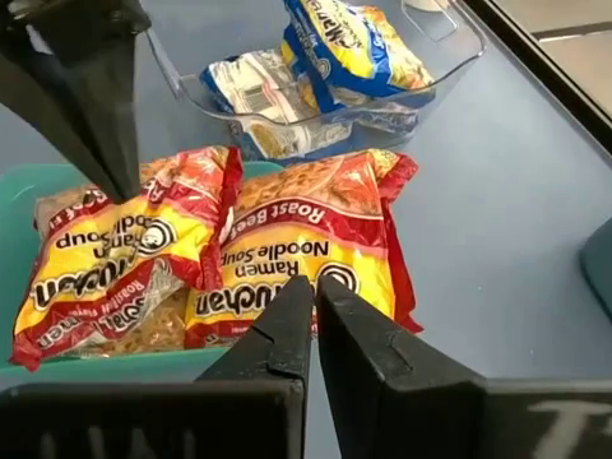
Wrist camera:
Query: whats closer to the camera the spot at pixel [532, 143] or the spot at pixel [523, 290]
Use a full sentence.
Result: Between the spot at pixel [532, 143] and the spot at pixel [523, 290], the lens is nearest to the spot at pixel [523, 290].
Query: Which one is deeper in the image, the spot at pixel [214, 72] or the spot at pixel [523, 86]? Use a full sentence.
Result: Given the spot at pixel [523, 86] and the spot at pixel [214, 72], the farther one from the lens is the spot at pixel [523, 86].
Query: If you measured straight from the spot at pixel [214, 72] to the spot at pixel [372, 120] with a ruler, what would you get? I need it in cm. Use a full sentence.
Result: The spot at pixel [372, 120] lies at a distance from the spot at pixel [214, 72] of about 14.5 cm.
